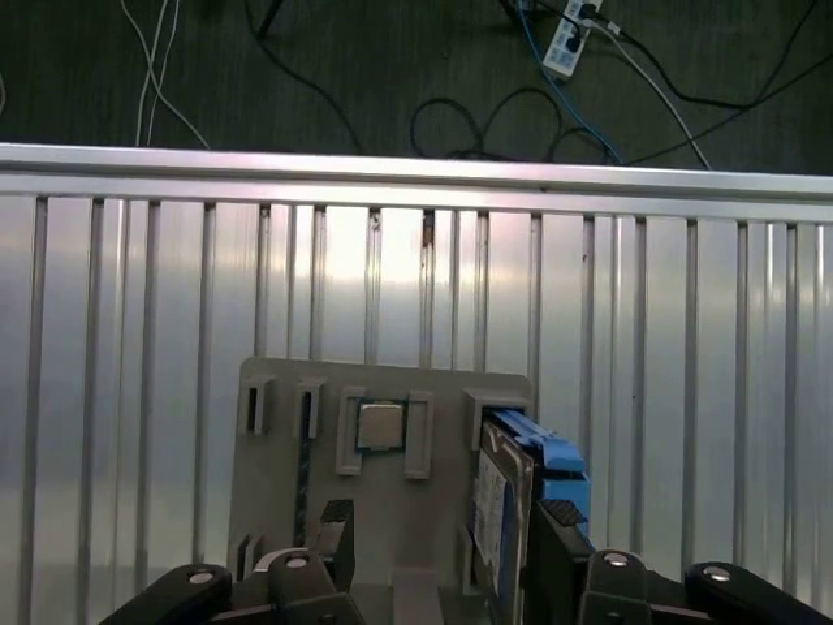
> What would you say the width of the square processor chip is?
1.2 inches.
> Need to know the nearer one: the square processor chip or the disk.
The disk.
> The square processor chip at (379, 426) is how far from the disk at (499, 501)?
4.4 inches.
